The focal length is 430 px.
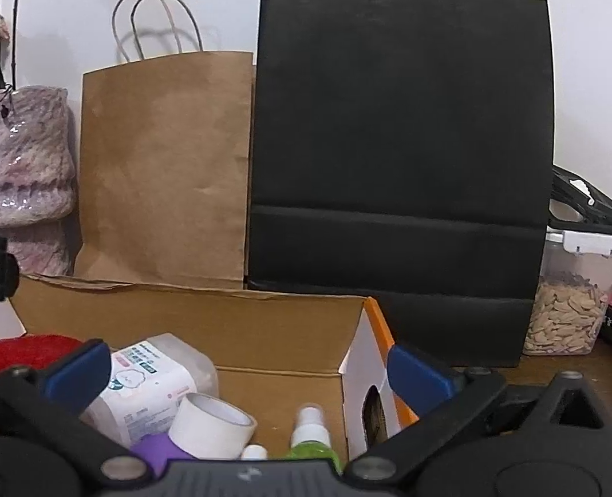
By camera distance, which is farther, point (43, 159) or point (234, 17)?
point (234, 17)

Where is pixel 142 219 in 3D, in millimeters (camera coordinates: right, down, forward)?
(-158, -28, 392)

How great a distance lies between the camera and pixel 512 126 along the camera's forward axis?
0.305 m

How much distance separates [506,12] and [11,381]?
0.386m

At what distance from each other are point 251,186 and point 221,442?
0.205 meters

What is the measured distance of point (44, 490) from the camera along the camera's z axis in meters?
0.043

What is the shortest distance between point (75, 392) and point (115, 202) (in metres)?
0.344

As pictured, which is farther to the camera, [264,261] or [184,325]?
[264,261]

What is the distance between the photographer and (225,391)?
0.978 feet

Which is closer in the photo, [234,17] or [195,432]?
[195,432]

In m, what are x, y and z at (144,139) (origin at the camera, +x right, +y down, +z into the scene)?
(-0.156, -0.107, 0.385)

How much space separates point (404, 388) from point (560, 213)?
11.61 inches

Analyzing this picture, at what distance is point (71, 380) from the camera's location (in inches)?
3.66

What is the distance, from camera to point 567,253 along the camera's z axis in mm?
330

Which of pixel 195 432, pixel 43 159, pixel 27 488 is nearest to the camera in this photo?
pixel 27 488

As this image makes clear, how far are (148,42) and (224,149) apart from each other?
180mm

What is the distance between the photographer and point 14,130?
1.115 feet

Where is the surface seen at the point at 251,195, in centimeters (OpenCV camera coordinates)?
(-4.4, -4.2, 34.0)

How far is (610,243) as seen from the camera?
1.042 feet

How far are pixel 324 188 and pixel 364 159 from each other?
39 mm

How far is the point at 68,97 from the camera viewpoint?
43.8 centimetres

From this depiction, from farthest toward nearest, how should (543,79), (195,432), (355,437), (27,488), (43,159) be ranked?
(43,159)
(543,79)
(355,437)
(195,432)
(27,488)

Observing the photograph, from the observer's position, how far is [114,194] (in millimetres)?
401
